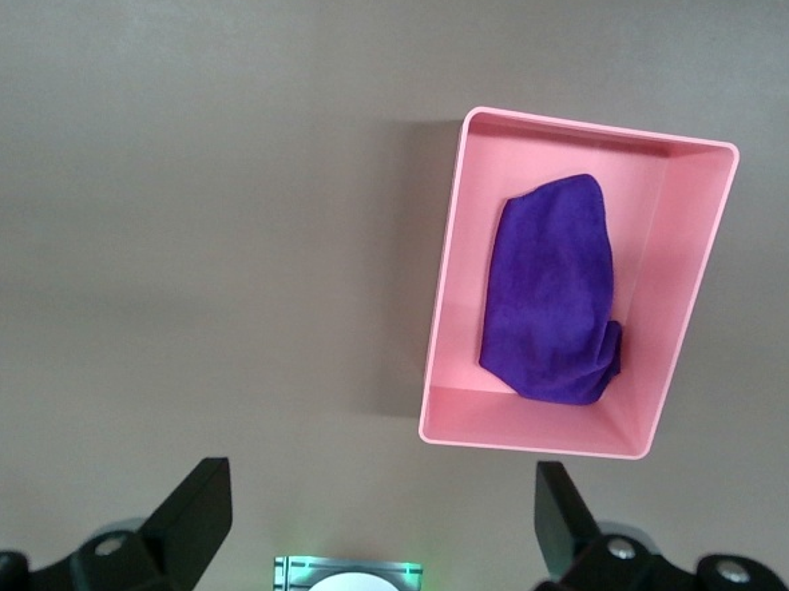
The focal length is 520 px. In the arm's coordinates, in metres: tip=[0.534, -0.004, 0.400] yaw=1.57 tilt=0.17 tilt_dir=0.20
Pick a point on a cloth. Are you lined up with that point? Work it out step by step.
Cloth: pixel (551, 338)
Going straight down, the gripper lands at: (395, 233)
Gap right in the picture ≈ 0.170 m
Gap up in the picture ≈ -0.117 m
Picture right, in the arm's axes = (cos(yaw), sin(yaw)) = (cos(1.57), sin(1.57)) = (0.001, 1.000)
Picture up, in the arm's axes = (-sin(yaw), cos(yaw)) = (-1.000, 0.001)
Move = gap right * picture right + gap up * picture up = 0.170 * (0.001, 1.000) + (-0.117) * (-1.000, 0.001) = (0.117, 0.170) m
New position = tip + move = (0.534, -0.004) + (0.117, 0.170) = (0.651, 0.166) m
Distance to move = sqrt(0.117^2 + 0.170^2) = 0.206 m
Lined up (within 0.02 m)? 0.206 >= 0.02, so no
